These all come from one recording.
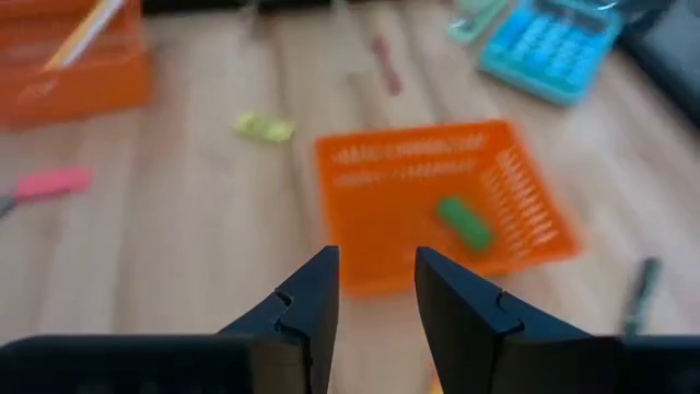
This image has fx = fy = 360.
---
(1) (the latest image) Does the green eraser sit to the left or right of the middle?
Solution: Right.
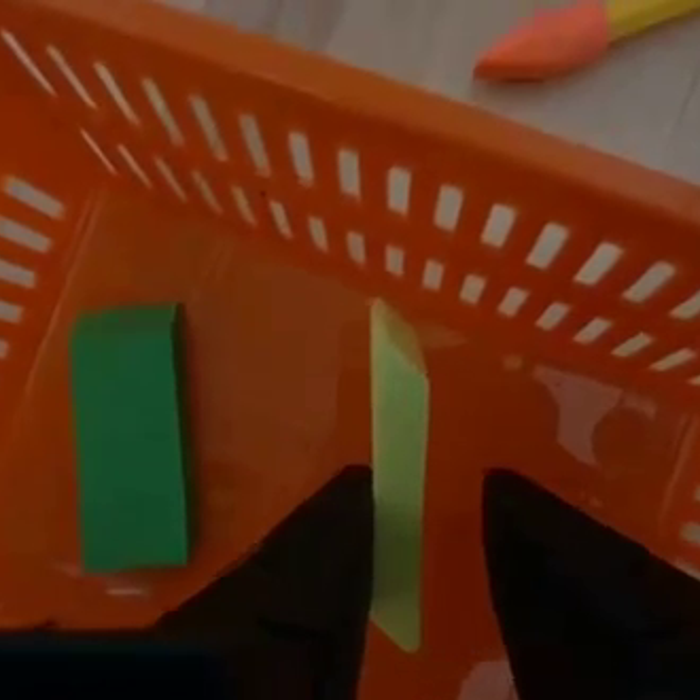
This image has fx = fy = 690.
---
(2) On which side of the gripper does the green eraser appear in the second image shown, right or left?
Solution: Left.
